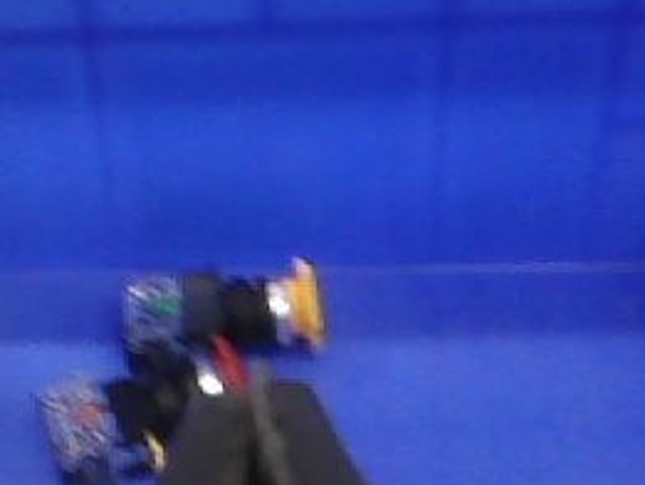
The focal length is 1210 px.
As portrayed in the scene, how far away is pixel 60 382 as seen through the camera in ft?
1.638

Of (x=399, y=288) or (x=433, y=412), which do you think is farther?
(x=399, y=288)

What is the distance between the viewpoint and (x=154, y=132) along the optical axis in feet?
1.618

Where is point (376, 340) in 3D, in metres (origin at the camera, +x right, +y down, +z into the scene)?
(0.022, 0.040, 0.516)

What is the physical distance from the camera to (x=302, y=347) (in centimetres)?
51.2

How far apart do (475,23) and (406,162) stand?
69mm

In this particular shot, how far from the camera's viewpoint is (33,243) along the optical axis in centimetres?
53.1

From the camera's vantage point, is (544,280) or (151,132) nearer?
(151,132)

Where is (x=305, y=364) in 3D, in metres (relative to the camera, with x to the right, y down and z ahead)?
(-0.007, 0.050, 0.506)

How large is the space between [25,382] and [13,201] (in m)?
0.077

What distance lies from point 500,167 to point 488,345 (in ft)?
0.241

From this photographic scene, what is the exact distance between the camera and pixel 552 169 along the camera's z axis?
1.680 feet

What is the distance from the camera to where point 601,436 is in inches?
18.82

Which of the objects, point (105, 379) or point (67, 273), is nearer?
point (105, 379)

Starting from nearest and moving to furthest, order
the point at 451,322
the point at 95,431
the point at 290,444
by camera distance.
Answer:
the point at 290,444 < the point at 95,431 < the point at 451,322

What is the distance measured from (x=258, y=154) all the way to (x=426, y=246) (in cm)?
8.8

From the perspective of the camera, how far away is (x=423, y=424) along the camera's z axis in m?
0.483

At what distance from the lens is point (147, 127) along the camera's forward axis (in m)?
0.491

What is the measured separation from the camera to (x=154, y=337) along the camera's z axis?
482mm

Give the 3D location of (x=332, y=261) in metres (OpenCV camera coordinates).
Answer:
(0.004, 0.008, 0.542)

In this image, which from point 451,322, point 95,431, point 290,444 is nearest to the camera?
point 290,444

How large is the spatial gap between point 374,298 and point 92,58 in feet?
0.529

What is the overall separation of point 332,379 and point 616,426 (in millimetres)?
110
